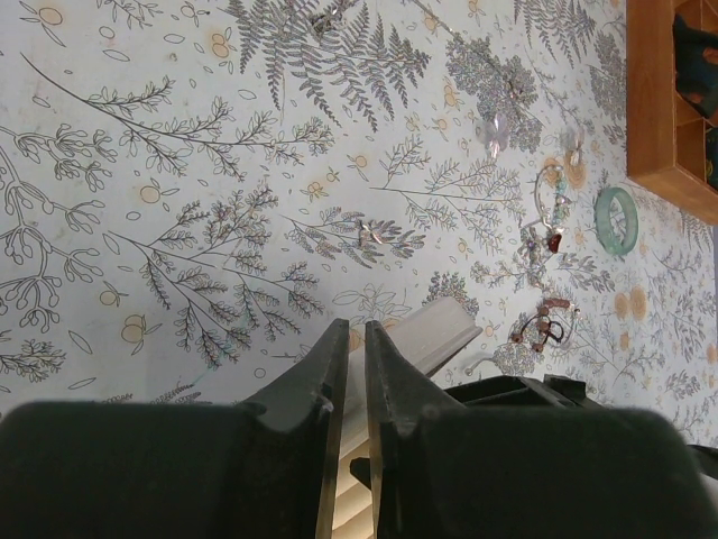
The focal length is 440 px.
What's the 3D distance the surface at (x=589, y=85) to the surface at (x=77, y=314) (inches)? No need to be exact.
around 20 inches

What's the 3D distance the surface at (x=162, y=60) to the surface at (x=322, y=93) (inches)? No need to be exact.
around 4 inches

What's the 3D distance the surface at (x=162, y=320) to the surface at (x=42, y=130) (inches)? No need to be exact.
around 4 inches

The surface at (x=42, y=130) nearer to the lens than the surface at (x=322, y=93)? Answer yes or no.
yes

Depth reading at the surface at (x=77, y=314) (inches)? No need to be exact.
around 8 inches

